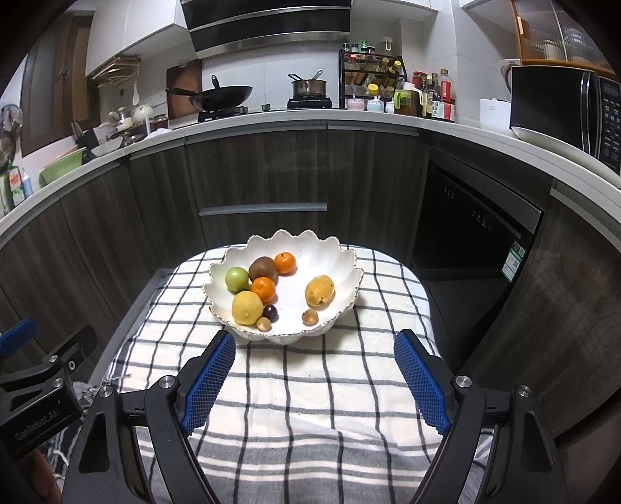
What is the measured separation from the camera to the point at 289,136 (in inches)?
31.68

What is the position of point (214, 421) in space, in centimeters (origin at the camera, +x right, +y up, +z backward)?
(-13.6, -21.0, -25.7)

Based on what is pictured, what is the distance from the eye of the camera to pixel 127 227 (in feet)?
2.975

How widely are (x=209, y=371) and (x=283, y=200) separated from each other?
3.102 ft

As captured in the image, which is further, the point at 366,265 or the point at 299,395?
the point at 366,265

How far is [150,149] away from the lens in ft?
2.594

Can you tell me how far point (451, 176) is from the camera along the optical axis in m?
0.636

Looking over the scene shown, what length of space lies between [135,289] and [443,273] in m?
1.405

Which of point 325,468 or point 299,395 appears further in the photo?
point 299,395

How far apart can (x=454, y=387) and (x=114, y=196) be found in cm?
126.6

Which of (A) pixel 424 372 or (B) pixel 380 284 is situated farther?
(B) pixel 380 284

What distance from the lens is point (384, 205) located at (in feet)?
3.143

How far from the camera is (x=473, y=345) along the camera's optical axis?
1.747 ft

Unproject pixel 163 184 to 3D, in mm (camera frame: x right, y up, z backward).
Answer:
(-701, 383, -903)

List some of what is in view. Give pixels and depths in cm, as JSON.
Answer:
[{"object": "green fruit", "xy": [237, 278], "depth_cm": 43.7}, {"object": "lemon", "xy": [246, 307], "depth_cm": 36.8}, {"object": "dark plum-like fruit", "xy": [271, 313], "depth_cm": 39.5}, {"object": "yellow pear-like fruit", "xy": [319, 290], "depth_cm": 41.6}, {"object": "brown kiwi", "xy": [262, 268], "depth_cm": 45.3}, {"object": "white scalloped bowl", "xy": [310, 240], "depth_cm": 52.4}]

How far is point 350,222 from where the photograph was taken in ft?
3.337

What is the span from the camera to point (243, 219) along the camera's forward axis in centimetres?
102.0

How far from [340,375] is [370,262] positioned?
0.292 meters
